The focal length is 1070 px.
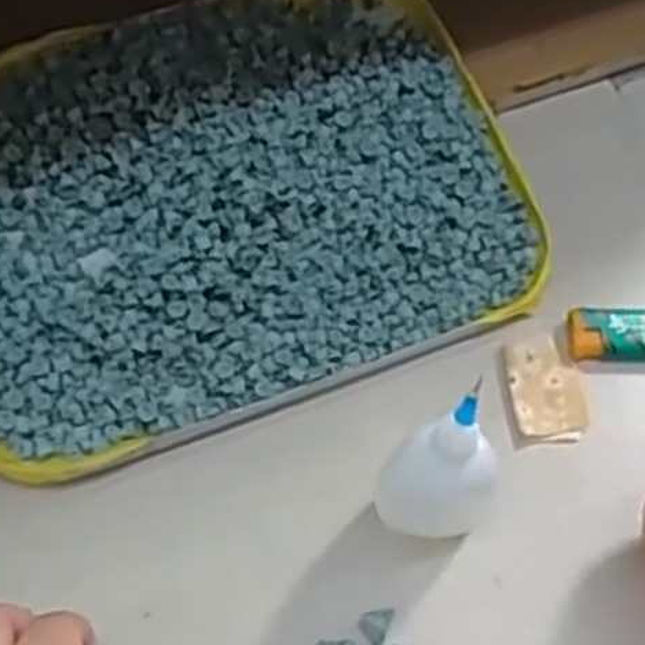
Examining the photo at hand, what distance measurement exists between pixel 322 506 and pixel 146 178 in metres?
0.169

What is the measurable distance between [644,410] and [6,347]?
0.903 ft

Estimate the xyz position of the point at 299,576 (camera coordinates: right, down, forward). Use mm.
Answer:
(-9, 102, 424)

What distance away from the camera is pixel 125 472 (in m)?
0.433

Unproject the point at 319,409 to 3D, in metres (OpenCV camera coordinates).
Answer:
(-0.001, 0.037, 0.453)

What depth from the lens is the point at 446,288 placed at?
483 mm

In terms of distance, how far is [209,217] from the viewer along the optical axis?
475mm

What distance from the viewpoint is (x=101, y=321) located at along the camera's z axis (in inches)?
17.71

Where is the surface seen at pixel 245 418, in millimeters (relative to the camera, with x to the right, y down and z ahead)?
(-32, 40, 445)

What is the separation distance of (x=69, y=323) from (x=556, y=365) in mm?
212

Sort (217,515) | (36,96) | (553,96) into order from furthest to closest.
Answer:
(553,96)
(36,96)
(217,515)

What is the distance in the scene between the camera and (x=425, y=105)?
0.520 meters

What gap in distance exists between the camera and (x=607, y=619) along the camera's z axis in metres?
0.419

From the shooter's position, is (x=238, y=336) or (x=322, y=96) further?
(x=322, y=96)

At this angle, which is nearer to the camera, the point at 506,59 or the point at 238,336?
the point at 238,336

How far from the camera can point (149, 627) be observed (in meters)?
0.410

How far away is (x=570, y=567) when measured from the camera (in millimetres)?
432

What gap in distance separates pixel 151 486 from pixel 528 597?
159 millimetres

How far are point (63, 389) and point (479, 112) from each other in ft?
0.793

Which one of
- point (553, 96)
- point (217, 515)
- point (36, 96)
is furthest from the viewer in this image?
point (553, 96)

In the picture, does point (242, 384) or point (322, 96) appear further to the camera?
point (322, 96)

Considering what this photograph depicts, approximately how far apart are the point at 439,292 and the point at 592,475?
0.340 feet

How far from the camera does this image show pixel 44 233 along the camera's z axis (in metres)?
0.476
